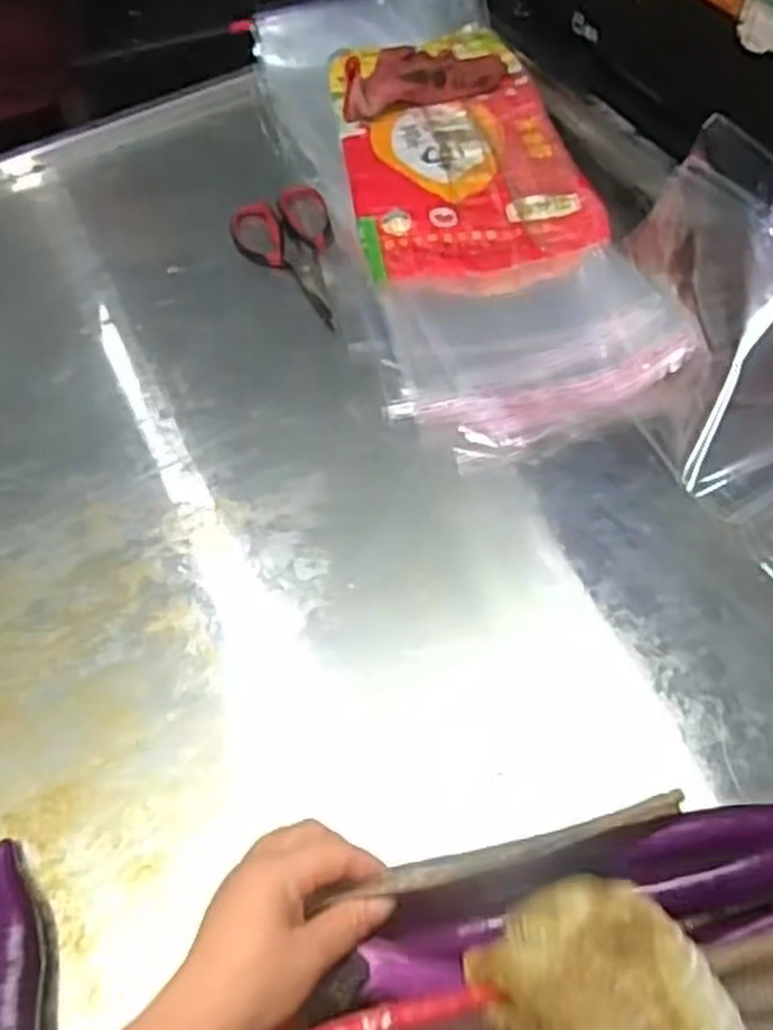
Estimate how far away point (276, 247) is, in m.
0.802
